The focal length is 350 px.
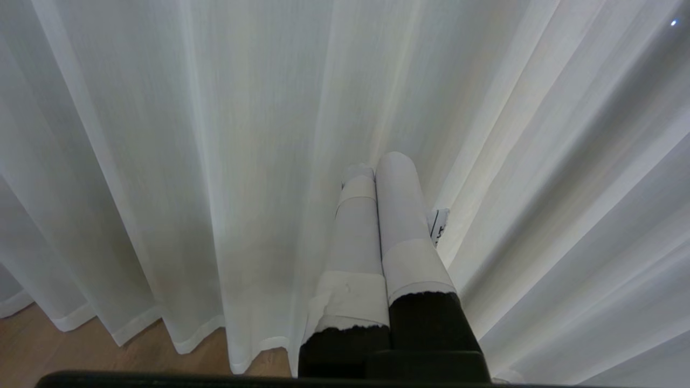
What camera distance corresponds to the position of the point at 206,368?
950mm

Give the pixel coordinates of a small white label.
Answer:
[439, 224]

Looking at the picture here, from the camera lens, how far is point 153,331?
3.284ft

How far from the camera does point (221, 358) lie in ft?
3.180

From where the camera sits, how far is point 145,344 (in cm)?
97.8

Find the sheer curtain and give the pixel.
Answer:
[215,161]
